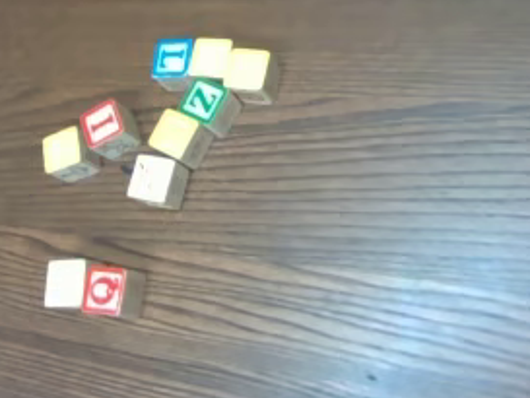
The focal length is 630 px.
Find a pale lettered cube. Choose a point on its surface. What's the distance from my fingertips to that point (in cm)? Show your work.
Where the fingertips would meet: pixel (270, 337), depth ≈ 9.5 cm
Pale lettered cube: pixel (158, 177), depth ≈ 43.9 cm
Forward = object depth - fingertip depth = 43.9 - 9.5 = 34.4 cm
Right of the fingertips ≈ -7.9 cm
Down from the fingertips ≈ 1.5 cm
Straight-line distance = sqrt(forward^2 + right^2 + down^2) = sqrt(34.4^2 + (-7.9)^2 + 1.5^2) = 35.3 cm
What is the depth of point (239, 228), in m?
0.438
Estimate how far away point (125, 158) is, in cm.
48.6
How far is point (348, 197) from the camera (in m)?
0.423
